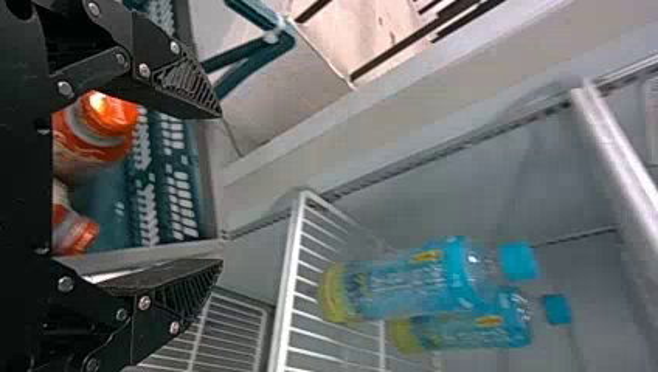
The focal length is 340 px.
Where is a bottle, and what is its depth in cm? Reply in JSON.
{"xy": [444, 276], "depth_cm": 27.7}
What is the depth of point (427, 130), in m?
0.33
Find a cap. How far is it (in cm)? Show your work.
Position in the image: (519, 265)
Edges: (516, 244), (520, 280)
Size in the image = √((520 - 516)² + (280 - 244)²) = 36 px
Real size ≈ 2.8 cm
Depth = focal length × real size / size in the image = 340 × 2.8 / 36 = 26.4 cm
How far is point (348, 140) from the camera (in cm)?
35.5
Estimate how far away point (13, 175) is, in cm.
8.3
